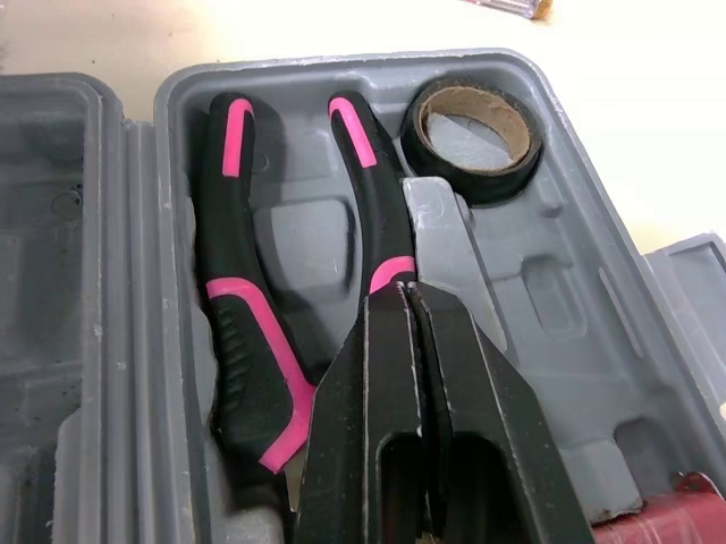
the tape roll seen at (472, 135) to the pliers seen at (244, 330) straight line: 8.9 cm
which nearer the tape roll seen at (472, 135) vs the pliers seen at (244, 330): The pliers
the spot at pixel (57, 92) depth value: 11.0 cm
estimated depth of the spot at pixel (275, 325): 9.6 cm
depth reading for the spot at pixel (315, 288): 11.2 cm
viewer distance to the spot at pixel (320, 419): 6.0 cm
